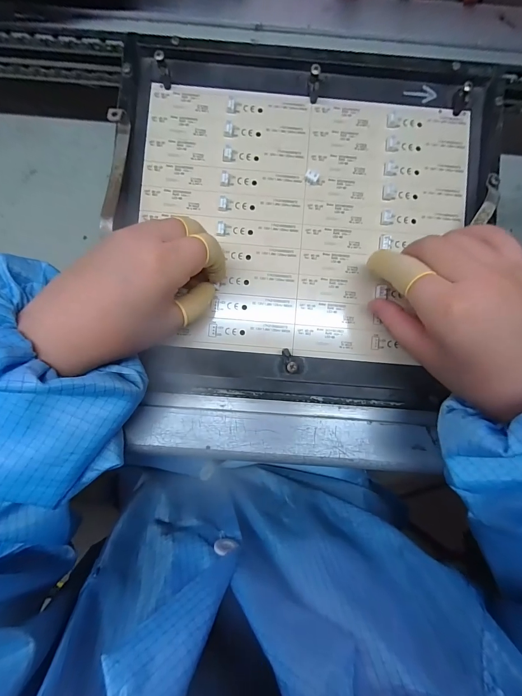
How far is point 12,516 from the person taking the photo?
8.26 inches

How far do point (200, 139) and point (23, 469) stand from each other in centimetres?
26.2

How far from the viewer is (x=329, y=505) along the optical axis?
1.008 feet

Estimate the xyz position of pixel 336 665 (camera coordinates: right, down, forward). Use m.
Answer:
(0.040, 0.169, 0.171)

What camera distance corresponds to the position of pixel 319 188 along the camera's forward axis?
0.259 metres

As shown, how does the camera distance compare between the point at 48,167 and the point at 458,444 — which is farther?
the point at 48,167

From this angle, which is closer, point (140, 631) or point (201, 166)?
point (140, 631)

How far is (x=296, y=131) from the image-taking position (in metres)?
0.260

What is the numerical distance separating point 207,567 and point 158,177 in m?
0.294

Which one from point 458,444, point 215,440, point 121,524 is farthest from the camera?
point 121,524

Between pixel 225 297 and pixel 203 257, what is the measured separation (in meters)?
0.064

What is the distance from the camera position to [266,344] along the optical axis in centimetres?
25.9

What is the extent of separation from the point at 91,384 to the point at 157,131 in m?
0.211

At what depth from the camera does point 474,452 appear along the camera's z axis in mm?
168

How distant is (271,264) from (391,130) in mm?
146

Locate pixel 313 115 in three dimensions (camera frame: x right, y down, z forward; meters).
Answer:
(0.043, -0.189, 0.261)

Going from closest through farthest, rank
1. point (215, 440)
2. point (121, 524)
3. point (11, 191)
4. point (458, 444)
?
point (458, 444)
point (215, 440)
point (121, 524)
point (11, 191)

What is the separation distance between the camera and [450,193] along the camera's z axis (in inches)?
10.28

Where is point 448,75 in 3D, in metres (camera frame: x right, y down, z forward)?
(0.149, -0.217, 0.256)

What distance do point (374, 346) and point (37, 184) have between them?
1.329ft

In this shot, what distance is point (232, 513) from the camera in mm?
293

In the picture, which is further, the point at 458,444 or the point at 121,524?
the point at 121,524

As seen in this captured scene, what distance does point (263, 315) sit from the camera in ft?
0.847
